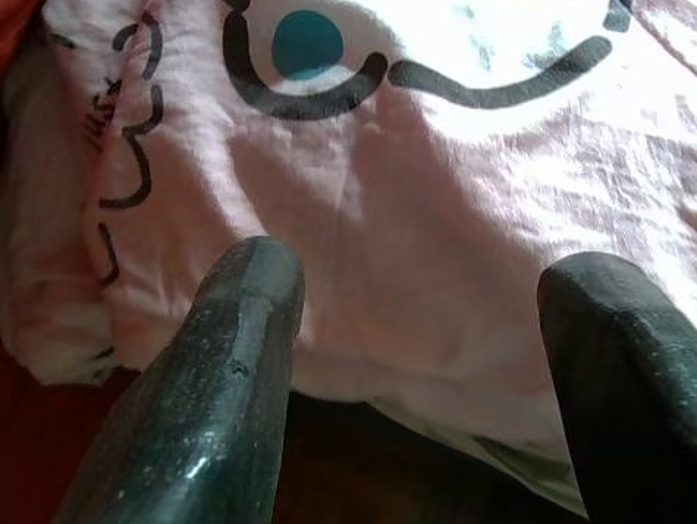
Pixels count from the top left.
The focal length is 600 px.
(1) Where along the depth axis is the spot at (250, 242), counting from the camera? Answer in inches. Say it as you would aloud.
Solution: Four inches
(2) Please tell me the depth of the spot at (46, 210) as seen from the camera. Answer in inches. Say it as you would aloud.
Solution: Twelve inches
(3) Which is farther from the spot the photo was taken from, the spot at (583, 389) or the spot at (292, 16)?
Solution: The spot at (292, 16)
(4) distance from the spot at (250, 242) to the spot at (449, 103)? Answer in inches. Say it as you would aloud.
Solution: Five inches
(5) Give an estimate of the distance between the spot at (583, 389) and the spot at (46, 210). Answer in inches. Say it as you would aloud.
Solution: Eleven inches
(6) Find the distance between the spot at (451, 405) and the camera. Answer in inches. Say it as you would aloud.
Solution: Ten inches
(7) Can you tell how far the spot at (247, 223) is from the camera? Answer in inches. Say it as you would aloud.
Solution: Nine inches
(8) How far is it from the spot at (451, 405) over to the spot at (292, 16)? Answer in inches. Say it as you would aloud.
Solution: Seven inches
